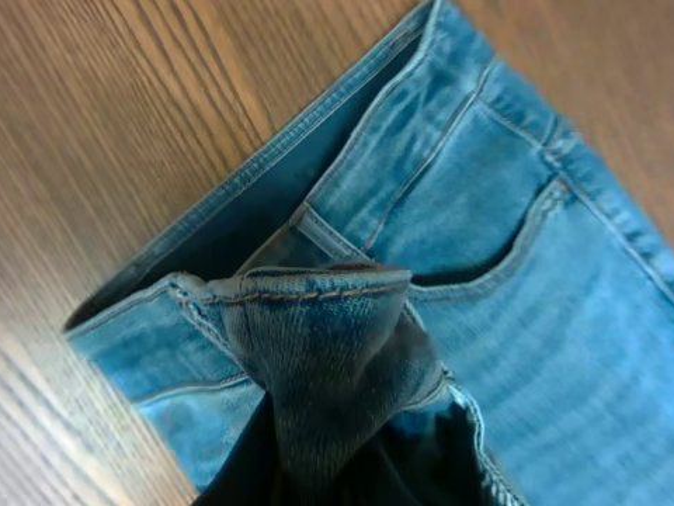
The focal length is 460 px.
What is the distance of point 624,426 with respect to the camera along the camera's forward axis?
10.37 inches

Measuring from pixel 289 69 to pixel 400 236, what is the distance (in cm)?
9.7

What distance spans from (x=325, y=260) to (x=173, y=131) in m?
0.10

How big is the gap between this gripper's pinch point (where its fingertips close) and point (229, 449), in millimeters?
156

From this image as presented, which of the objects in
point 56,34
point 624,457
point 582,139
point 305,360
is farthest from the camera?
point 624,457

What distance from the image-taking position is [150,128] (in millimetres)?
209

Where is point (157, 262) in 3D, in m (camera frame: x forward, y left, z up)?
(0.218, 0.087, -0.004)

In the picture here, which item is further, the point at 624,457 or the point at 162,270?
the point at 624,457

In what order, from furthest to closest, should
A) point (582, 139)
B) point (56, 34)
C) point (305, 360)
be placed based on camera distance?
point (582, 139) → point (56, 34) → point (305, 360)

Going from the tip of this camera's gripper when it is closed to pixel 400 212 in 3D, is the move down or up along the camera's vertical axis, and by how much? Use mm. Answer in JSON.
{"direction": "up", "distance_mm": 54}

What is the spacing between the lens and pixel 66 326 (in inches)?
8.51

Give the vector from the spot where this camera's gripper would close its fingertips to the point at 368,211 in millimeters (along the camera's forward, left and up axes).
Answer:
(132, -21, 54)

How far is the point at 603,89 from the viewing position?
235 millimetres

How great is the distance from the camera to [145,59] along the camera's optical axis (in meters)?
0.20

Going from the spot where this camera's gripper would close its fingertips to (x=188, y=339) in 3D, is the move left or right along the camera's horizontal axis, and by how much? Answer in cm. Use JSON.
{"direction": "left", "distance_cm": 6.5}

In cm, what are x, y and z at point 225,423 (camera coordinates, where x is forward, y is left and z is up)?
(22.4, 5.6, -8.5)

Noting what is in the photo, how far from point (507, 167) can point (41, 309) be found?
0.790ft

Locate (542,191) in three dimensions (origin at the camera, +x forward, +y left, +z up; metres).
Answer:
(0.237, -0.104, 0.031)

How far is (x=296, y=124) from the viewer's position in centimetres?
21.7

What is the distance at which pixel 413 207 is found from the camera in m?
0.23

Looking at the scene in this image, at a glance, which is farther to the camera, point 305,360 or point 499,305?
point 499,305

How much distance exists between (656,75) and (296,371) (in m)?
0.26

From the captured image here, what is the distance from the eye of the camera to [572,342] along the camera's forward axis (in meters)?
0.25

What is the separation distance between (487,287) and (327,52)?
0.14 meters

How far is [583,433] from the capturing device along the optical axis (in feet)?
0.85

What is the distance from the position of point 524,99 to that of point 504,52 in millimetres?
24
